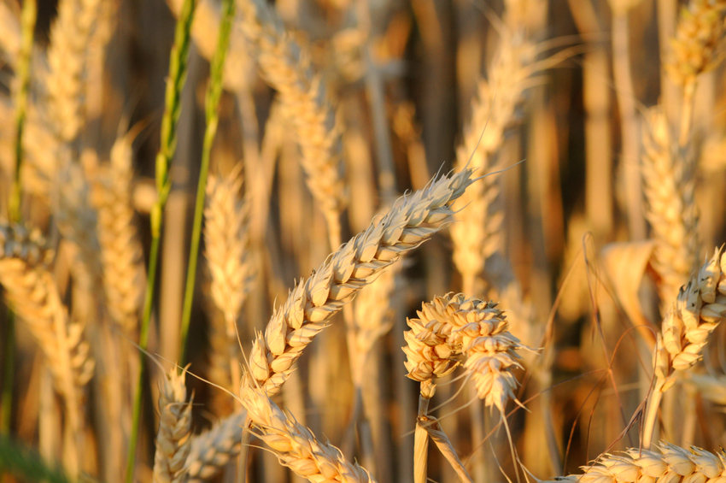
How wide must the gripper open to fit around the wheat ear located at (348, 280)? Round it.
approximately 1 centimeter
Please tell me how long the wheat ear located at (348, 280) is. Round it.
approximately 10 centimeters
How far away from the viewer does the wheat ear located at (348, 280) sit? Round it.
approximately 14 centimeters
